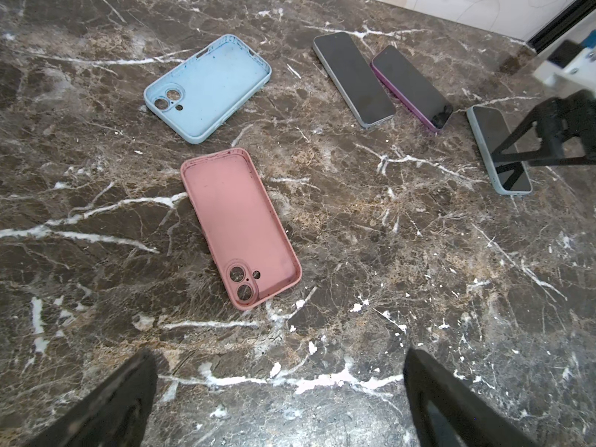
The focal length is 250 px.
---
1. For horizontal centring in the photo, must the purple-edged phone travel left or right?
left
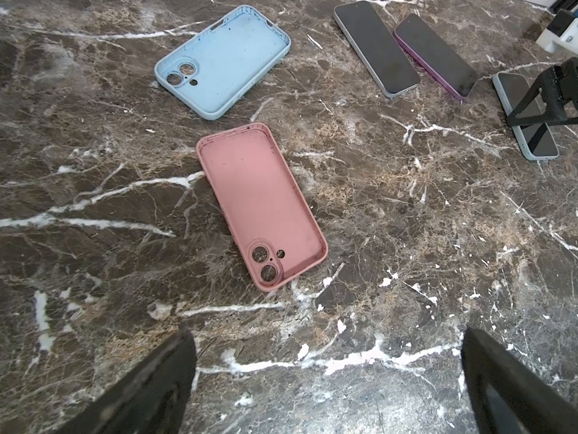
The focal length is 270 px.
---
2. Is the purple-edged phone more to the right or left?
right
